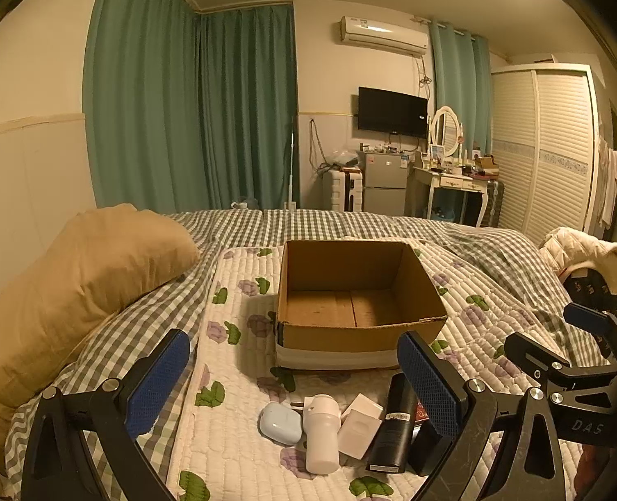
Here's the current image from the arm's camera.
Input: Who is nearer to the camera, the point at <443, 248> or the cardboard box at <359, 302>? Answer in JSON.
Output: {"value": "cardboard box at <359, 302>"}
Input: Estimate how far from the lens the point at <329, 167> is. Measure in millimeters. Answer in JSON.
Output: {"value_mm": 2231}
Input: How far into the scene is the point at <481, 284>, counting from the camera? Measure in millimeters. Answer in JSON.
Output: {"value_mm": 409}
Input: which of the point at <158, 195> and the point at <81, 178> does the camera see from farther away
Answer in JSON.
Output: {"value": "point at <158, 195>"}
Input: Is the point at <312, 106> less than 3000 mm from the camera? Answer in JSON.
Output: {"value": true}
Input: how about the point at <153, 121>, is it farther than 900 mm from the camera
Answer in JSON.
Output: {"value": true}
